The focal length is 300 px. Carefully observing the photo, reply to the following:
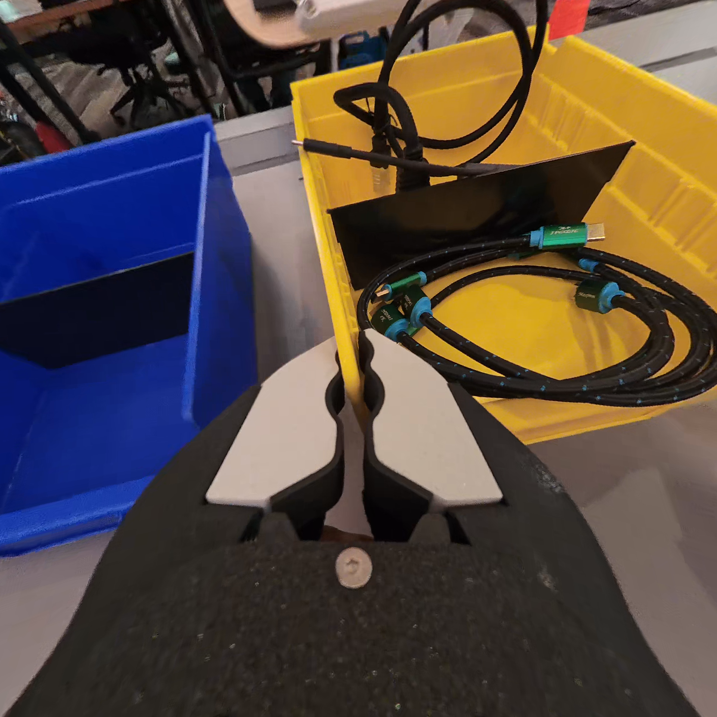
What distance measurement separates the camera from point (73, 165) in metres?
0.26

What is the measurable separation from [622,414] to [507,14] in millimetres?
275

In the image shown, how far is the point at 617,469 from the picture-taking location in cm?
17.4

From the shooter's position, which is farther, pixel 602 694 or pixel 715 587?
pixel 715 587

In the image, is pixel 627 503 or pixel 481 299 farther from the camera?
pixel 481 299

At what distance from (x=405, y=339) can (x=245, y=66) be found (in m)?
1.86

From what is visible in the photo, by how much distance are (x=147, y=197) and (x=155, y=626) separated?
0.36 m

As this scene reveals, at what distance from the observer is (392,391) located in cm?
9.2

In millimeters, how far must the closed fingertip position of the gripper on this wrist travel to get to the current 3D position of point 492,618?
112

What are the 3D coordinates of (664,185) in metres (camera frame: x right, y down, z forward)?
(0.178, -0.101, 0.175)

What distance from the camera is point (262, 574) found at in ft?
0.16

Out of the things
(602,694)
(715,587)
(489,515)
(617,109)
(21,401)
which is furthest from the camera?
(21,401)

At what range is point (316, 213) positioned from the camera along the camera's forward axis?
0.15 meters

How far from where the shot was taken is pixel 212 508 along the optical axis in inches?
2.42

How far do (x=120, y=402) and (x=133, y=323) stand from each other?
64mm

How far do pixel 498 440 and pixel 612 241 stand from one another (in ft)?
0.73

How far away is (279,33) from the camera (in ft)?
0.95

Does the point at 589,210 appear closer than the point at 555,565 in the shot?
No

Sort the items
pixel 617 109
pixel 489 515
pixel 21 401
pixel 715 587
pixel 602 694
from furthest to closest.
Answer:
pixel 21 401
pixel 617 109
pixel 715 587
pixel 489 515
pixel 602 694

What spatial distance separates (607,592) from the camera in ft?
0.16

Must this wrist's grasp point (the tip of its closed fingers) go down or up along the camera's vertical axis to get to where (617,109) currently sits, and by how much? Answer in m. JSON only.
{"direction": "up", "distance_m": 0.152}

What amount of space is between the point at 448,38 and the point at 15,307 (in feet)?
7.52

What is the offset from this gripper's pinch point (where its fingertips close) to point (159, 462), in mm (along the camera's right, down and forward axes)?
(-138, 83, 68)

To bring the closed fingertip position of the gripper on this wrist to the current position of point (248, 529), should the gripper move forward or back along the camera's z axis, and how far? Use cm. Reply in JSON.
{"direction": "back", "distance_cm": 8.4}

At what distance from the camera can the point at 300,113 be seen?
0.688 feet

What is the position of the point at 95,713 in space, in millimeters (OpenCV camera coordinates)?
(-32, 43, 36)

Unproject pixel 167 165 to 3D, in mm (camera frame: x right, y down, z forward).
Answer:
(-173, -175, 273)
